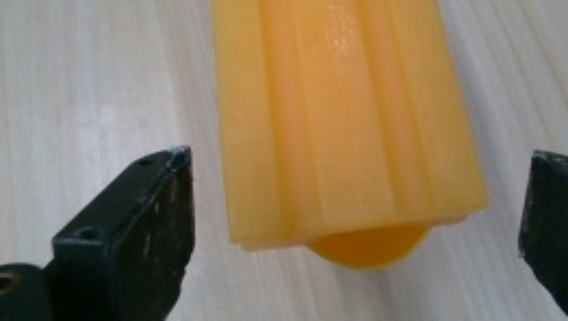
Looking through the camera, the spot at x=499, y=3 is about 0.24 metres away.
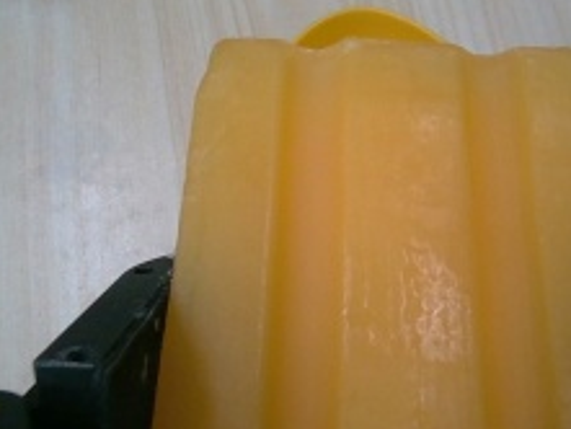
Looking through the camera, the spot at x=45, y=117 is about 0.23 metres away.
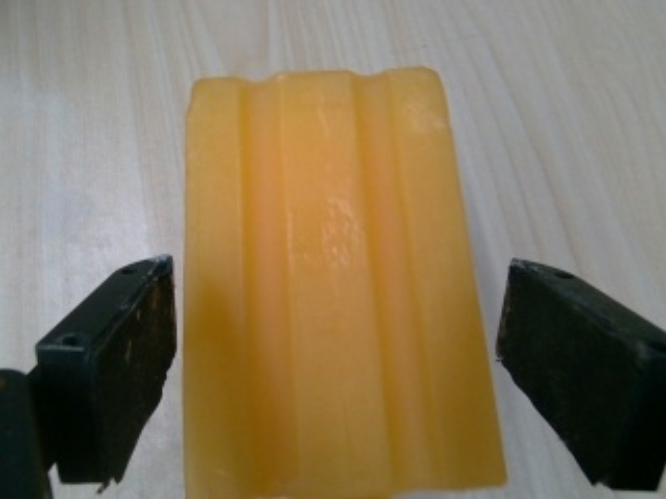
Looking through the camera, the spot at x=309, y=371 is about 0.10 metres away.
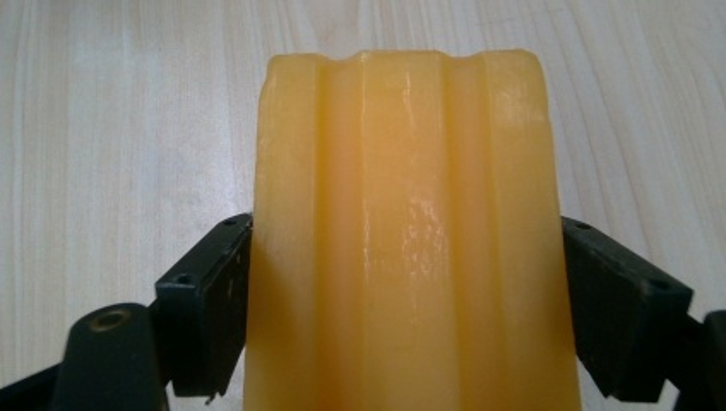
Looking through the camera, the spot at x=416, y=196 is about 0.08 metres away.
